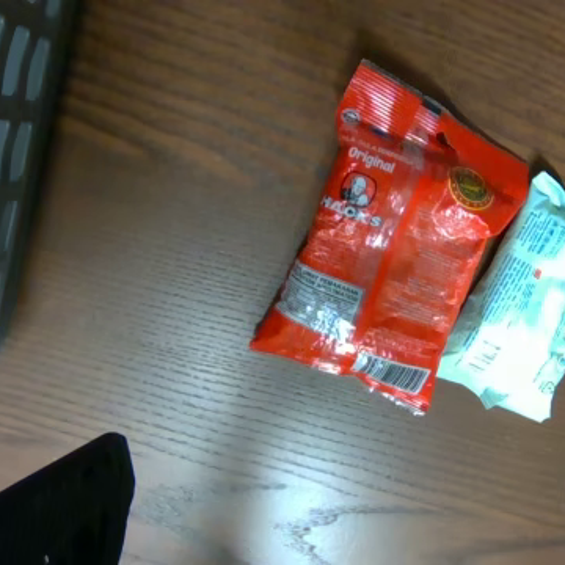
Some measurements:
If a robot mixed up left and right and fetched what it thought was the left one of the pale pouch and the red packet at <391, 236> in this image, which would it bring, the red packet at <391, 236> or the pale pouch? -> the pale pouch
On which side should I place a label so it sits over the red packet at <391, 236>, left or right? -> right
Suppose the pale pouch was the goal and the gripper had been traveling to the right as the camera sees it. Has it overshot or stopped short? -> stopped short
